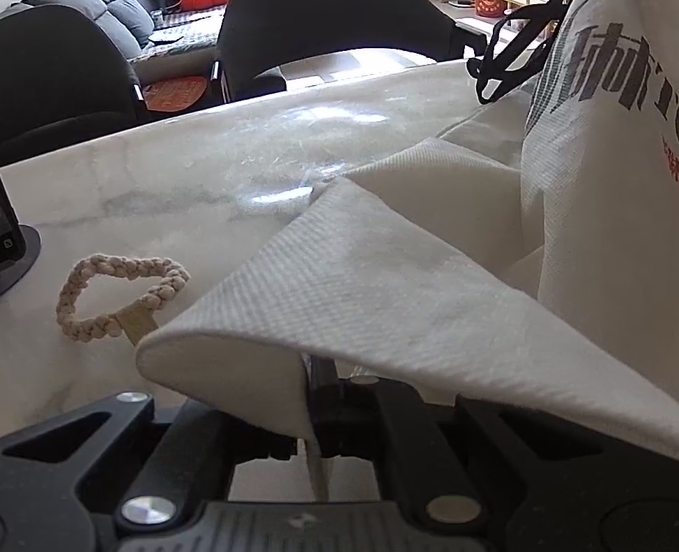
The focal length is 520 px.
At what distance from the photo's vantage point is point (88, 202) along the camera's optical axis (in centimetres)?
31.4

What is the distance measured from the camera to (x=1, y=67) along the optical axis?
83.7cm

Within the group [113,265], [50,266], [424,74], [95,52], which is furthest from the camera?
[95,52]

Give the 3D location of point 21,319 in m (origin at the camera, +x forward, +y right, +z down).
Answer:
(0.228, -0.161, 0.025)

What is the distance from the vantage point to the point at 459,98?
0.381m

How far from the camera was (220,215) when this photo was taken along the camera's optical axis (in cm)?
28.4

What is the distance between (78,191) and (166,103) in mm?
780

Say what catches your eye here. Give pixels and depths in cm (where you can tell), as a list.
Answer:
- shopping bag (629, 200)
- white marble table (189, 200): 30.1 cm

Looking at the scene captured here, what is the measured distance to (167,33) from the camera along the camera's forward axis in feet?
7.701

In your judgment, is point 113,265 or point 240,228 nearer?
point 113,265

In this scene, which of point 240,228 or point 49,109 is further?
point 49,109

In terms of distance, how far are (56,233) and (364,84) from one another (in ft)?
0.905

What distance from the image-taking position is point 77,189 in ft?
1.089

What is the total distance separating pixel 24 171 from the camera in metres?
0.372

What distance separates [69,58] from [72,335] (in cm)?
91.6

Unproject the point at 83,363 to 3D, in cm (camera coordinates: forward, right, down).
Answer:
(20.4, -11.0, 4.0)

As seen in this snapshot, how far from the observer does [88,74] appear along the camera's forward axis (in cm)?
89.0

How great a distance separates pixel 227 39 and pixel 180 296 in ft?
2.784
